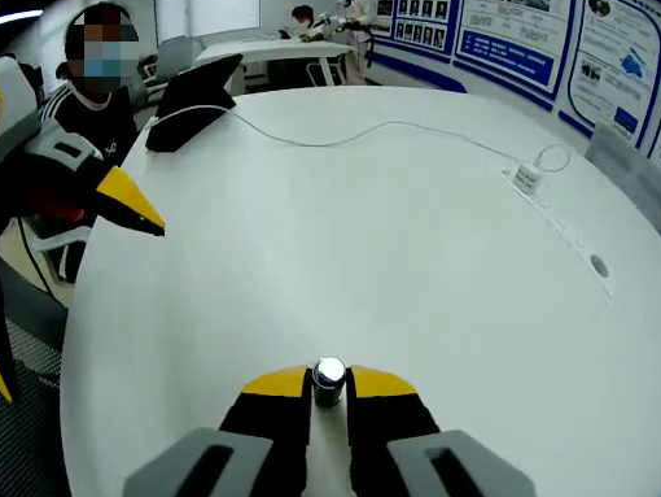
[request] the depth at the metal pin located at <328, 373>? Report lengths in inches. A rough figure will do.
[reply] 4 inches.
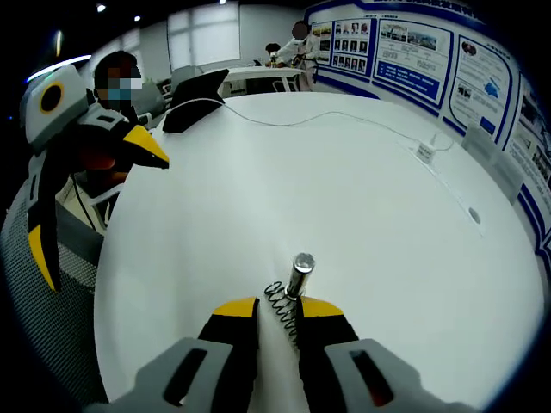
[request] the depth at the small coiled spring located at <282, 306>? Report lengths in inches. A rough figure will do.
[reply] 5 inches.
